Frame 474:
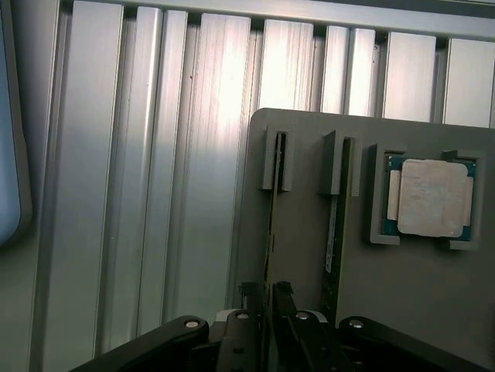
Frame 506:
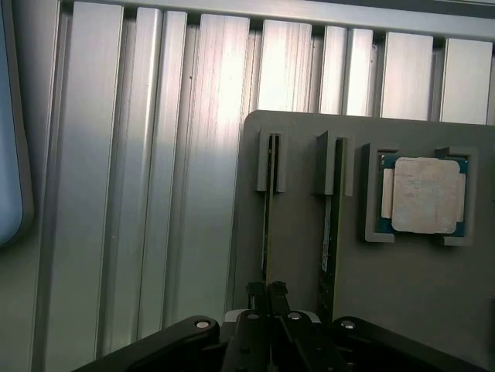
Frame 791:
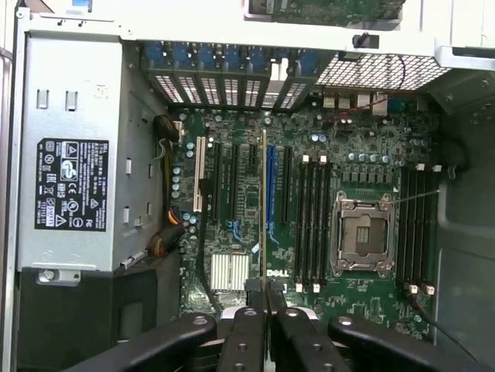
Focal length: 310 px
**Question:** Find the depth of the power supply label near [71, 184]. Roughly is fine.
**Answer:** 21 centimetres.

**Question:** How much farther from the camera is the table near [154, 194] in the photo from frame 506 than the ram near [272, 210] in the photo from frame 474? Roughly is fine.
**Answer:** 3 centimetres.

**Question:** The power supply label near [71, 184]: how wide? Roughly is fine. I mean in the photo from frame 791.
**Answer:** 5 centimetres.

